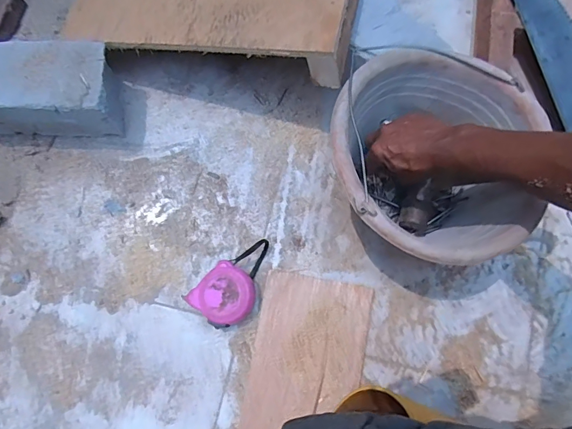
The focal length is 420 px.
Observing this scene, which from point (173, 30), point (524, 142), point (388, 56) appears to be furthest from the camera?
point (173, 30)

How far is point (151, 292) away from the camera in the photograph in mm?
599

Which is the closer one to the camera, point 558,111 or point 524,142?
point 524,142

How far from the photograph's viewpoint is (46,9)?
69.3cm

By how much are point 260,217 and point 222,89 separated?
21.7 centimetres

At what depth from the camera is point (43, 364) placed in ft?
1.88

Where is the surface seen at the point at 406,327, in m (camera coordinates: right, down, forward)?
(0.169, 0.160, 0.593)

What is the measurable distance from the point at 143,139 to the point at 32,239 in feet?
0.70

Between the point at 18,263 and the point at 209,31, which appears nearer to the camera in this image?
the point at 209,31

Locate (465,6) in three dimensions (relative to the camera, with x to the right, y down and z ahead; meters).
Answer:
(0.305, -0.352, 0.714)

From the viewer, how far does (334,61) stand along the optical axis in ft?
1.68

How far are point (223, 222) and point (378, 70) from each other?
0.30 m

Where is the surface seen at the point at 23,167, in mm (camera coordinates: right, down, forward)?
(-393, -70, 632)

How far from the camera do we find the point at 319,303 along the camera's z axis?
583mm

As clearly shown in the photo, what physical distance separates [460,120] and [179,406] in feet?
1.76

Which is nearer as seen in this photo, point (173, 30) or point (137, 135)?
point (173, 30)

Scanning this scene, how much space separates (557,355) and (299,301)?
14.51 inches

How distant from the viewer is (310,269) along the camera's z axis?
0.61 m

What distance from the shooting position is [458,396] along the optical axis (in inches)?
22.53

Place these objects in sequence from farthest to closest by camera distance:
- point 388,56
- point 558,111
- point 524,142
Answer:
1. point 558,111
2. point 388,56
3. point 524,142

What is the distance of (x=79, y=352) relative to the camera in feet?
1.90

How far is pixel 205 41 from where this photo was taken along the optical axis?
0.54 metres

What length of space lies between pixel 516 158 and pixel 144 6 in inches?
20.34
